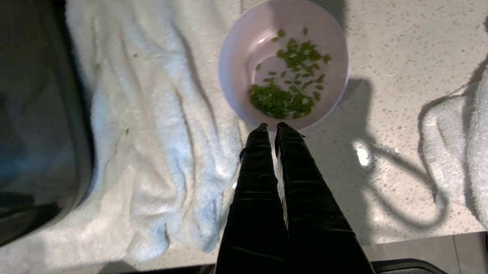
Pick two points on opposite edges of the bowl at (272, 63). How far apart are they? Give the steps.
Real size ~ 11.7 cm
Endpoints: (219, 63), (348, 63)
Apparent size = 348 - 219 = 129 px
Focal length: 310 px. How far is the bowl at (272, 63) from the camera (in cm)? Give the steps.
Depth = focal length * real size / apparent size = 310 * 11.7 / 129 = 28.1 cm
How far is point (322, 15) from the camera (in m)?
0.261
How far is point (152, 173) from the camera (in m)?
0.332
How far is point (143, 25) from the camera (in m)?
0.301
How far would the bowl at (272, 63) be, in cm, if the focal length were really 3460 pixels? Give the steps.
Depth = focal length * real size / apparent size = 3460 * 11.7 / 129 = 313.8 cm
